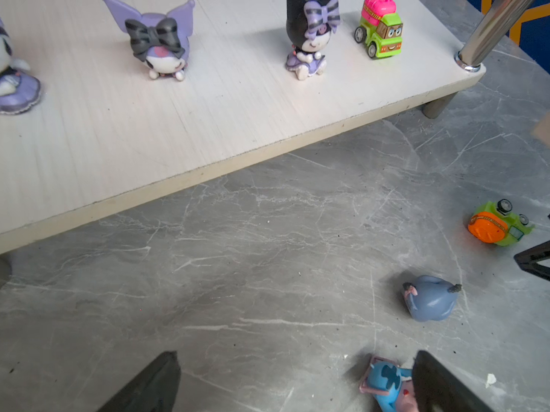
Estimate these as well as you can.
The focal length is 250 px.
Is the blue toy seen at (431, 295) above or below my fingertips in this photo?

Above.

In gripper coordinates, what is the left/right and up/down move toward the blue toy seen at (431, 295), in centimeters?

10.7cm right, 4.8cm down.

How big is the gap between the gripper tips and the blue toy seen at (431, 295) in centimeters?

About 14.8cm.

